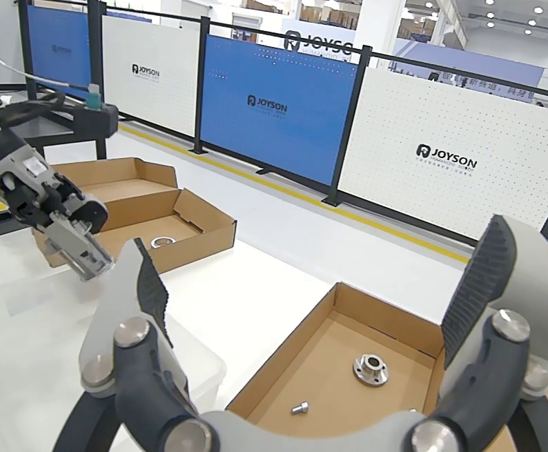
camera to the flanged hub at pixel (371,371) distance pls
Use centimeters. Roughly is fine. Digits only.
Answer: 48
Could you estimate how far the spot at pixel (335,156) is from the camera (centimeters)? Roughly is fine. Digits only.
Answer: 163
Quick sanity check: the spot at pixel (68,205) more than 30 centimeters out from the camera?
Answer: Yes
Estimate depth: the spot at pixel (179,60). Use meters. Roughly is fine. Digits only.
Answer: 1.98
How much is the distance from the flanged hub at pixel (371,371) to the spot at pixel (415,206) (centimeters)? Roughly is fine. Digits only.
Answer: 117
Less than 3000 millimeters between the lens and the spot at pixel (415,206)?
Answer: Yes
